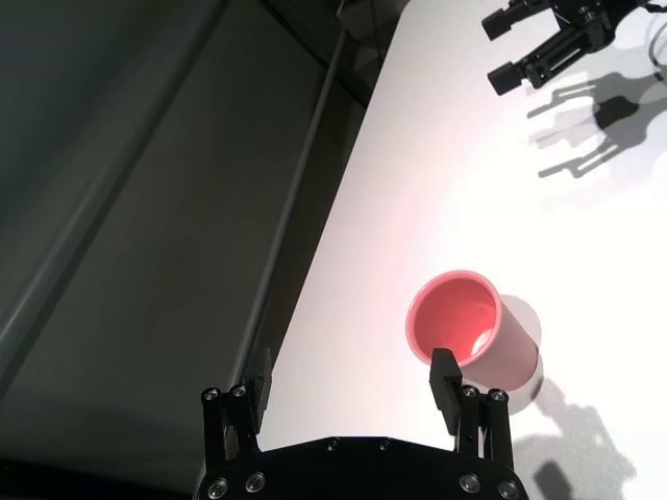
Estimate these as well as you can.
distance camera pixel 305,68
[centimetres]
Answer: About 137.0 centimetres.
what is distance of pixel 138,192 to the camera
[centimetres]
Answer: About 87.1 centimetres.
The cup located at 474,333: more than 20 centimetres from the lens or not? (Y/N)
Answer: Y.
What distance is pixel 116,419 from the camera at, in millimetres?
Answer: About 758 millimetres.
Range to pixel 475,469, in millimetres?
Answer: About 103 millimetres.
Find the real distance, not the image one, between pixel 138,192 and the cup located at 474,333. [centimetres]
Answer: About 78.7 centimetres.
